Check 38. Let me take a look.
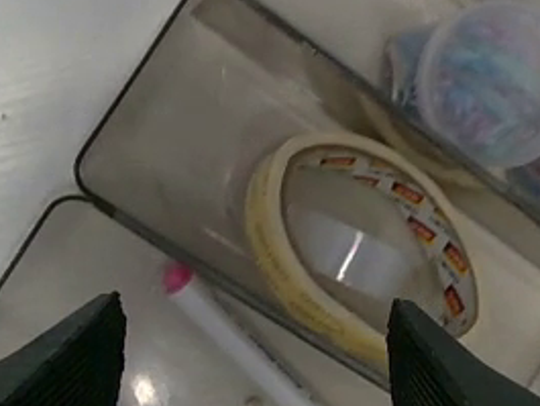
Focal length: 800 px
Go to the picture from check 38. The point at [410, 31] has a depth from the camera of three hundred twenty millimetres.
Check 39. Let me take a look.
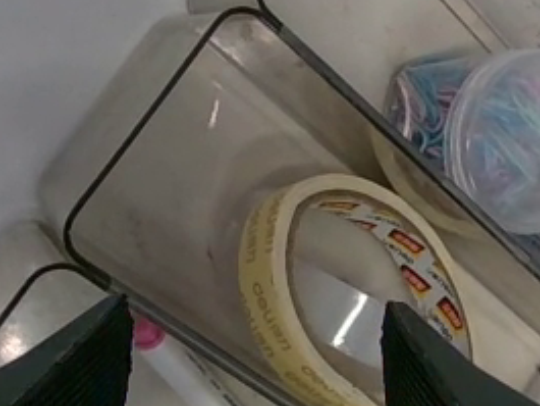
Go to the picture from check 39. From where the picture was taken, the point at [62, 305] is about one hundred ninety-eight millimetres away.
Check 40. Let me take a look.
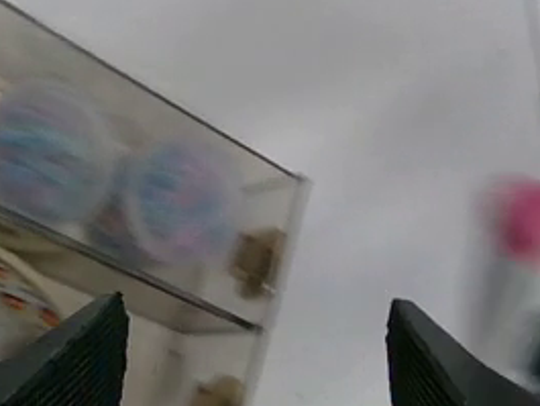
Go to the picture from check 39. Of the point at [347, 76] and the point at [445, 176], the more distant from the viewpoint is the point at [347, 76].
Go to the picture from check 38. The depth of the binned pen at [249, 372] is three hundred twenty millimetres.
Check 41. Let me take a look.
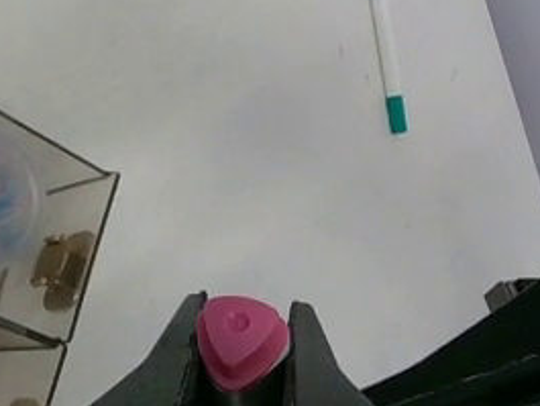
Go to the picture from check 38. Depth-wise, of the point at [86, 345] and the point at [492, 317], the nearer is the point at [86, 345].
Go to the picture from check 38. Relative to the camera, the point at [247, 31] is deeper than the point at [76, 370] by one hundred seventy millimetres.
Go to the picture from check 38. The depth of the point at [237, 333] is three hundred fifteen millimetres.
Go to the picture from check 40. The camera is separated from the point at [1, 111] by three hundred sixteen millimetres.
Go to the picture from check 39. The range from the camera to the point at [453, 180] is two hundred fifty-one millimetres.
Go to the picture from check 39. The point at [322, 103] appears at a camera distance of two hundred seventy-one millimetres.
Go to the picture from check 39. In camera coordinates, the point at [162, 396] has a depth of two hundred seventy-six millimetres.
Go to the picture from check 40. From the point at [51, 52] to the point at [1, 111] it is seventy-eight millimetres.
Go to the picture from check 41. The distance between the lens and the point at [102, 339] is four hundred eleven millimetres.
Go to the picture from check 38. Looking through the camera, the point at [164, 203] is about three hundred seven millimetres away.
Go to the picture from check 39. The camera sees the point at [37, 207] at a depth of two hundred forty-eight millimetres.
